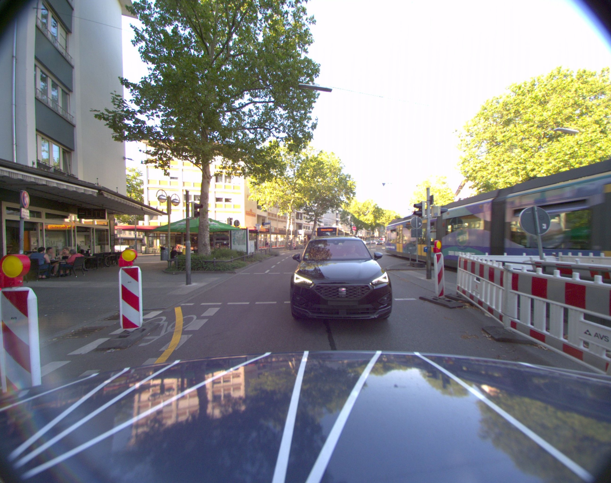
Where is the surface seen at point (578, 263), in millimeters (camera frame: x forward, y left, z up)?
(4588, -5809, -415)

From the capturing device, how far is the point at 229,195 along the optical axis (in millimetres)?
31564

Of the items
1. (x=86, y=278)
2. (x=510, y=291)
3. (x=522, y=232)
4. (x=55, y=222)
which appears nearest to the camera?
(x=510, y=291)

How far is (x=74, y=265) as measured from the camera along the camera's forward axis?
29.4ft

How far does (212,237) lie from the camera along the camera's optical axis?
30939 millimetres

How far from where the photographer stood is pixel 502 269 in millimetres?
4438

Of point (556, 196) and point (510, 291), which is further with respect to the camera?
point (556, 196)

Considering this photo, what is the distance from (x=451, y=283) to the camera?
4.90m

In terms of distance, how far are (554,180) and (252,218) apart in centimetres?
3302

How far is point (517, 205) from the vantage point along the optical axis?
21.7 ft

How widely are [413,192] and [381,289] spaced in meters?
63.6

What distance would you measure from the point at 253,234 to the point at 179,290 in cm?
3034

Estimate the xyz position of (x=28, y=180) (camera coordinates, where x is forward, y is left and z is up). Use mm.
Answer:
(6351, 8233, 1863)

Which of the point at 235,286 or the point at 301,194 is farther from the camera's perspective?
the point at 301,194

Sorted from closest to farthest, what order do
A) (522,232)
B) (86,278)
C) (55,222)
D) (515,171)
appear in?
(522,232), (86,278), (55,222), (515,171)

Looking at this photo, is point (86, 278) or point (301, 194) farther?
point (301, 194)

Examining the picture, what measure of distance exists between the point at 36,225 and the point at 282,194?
21137mm

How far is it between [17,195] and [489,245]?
13.7 metres

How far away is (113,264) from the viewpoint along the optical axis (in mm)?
14902

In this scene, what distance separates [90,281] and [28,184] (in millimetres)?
4167

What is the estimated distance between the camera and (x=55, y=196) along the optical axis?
9.07m

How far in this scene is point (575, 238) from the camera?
517 centimetres

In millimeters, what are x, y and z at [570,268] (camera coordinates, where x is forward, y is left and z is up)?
(4773, -5862, -544)
